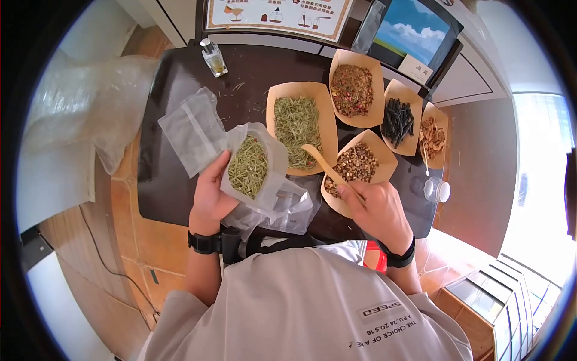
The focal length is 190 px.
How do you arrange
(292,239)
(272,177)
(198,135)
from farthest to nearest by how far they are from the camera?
1. (292,239)
2. (198,135)
3. (272,177)

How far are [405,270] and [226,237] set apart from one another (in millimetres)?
315

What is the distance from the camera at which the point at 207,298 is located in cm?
28.5

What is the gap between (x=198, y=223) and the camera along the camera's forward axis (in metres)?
0.285

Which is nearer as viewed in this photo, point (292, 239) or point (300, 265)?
point (300, 265)

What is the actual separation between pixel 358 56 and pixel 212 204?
0.413 m

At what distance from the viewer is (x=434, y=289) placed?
1551 mm

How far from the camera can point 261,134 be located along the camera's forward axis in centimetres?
25.4

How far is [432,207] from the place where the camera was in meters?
0.439

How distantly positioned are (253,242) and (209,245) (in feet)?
0.367

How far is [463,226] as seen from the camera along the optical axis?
3.627ft

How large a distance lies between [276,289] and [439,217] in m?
1.693

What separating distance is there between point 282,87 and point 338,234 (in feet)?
1.066

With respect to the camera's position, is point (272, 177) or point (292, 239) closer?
point (272, 177)

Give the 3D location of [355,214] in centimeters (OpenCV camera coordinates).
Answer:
(8.4, 2.8, 25.8)

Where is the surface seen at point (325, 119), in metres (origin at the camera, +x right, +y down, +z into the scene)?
(0.053, -0.141, 0.326)

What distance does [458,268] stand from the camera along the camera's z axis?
1.620 meters

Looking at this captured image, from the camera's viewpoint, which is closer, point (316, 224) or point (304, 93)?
point (304, 93)

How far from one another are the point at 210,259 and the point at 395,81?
1.808ft

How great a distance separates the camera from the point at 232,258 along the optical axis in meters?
0.320

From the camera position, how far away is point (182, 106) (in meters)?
0.282

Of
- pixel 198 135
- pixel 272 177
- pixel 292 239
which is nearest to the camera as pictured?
pixel 272 177

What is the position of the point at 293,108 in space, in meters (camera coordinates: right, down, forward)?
(-0.005, -0.160, 0.319)
